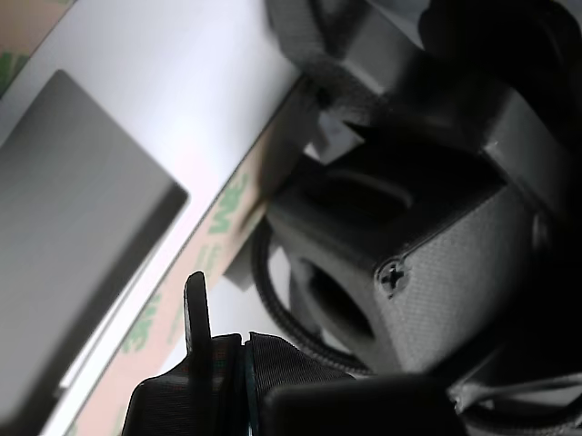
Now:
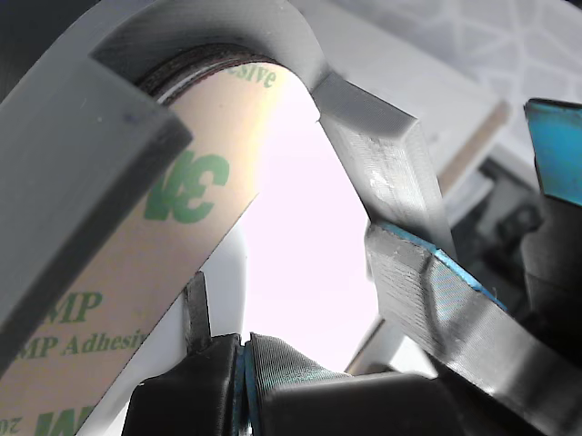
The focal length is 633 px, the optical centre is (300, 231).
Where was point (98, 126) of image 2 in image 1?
out of view
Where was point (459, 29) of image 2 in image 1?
out of view
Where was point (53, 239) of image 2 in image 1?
out of view
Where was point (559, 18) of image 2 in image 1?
out of view
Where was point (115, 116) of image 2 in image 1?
out of view
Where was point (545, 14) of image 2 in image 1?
out of view
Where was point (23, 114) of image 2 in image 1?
out of view
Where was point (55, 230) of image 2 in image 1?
out of view
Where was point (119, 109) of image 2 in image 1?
out of view
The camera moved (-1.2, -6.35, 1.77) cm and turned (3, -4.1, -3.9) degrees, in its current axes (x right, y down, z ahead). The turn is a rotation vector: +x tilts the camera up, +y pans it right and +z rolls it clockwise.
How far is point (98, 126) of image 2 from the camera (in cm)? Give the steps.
Match in image 1: out of view, so can't triangulate
Depth by eye ≈ 6.9 cm
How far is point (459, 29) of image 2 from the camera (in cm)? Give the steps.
Match in image 1: out of view, so can't triangulate
Depth by eye ≈ 199.6 cm
